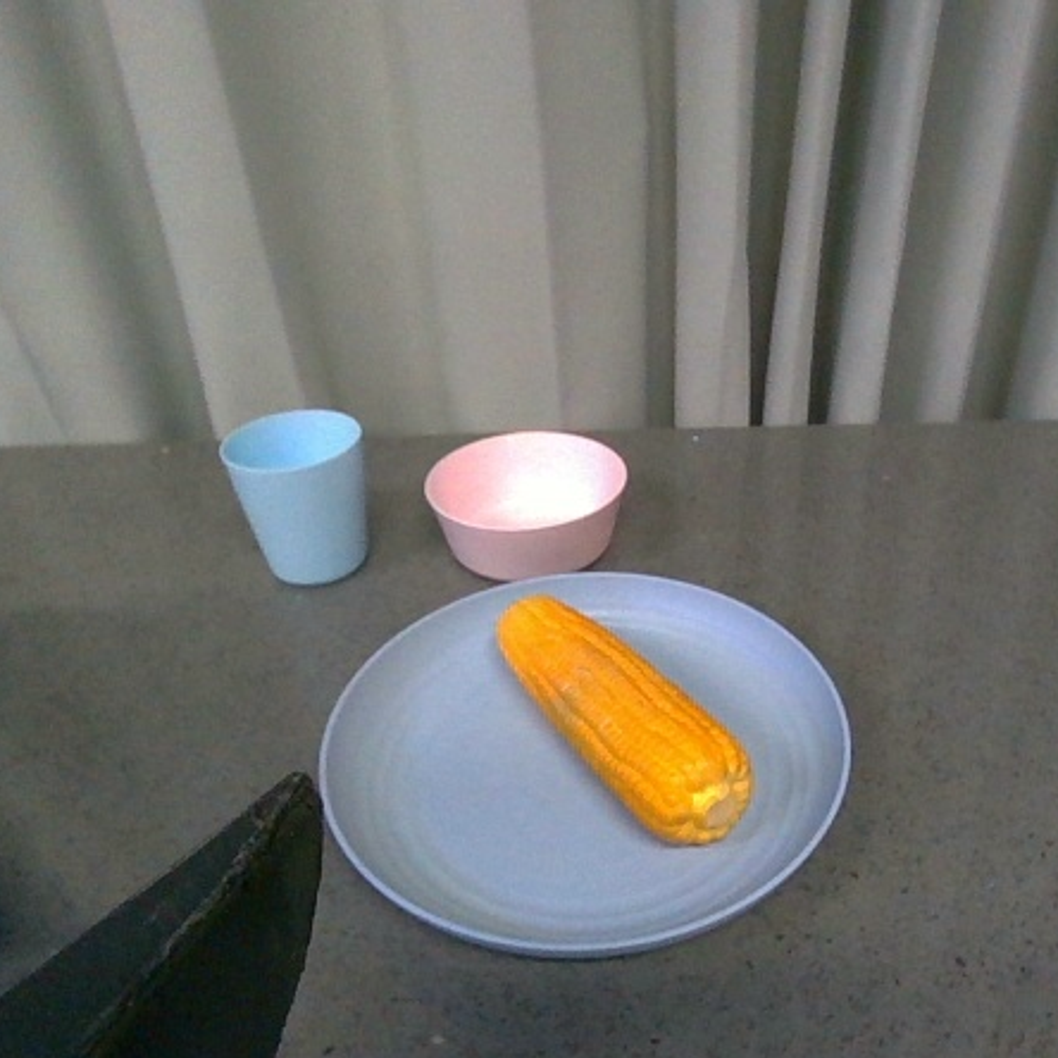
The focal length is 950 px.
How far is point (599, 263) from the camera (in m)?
0.660
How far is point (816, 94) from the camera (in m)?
0.579
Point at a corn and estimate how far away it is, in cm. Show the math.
Pixel: (644, 737)
Edge pixels: (582, 756), (663, 675)
Size in the image = √((663 - 582)² + (756 - 675)²) = 115 px
Physical size ≈ 4.8 cm
Distance from the camera = focal length · physical size / size in the image = 950 · 4.8 / 115 = 39.7 cm
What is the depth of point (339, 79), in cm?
60.1
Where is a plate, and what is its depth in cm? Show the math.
Pixel: (465, 808)
Edge pixels: (320, 764), (849, 764)
Size in the image = 849 - 320 = 529 px
Physical size ≈ 21.8 cm
Distance from the camera = focal length · physical size / size in the image = 950 · 21.8 / 529 = 39.1 cm
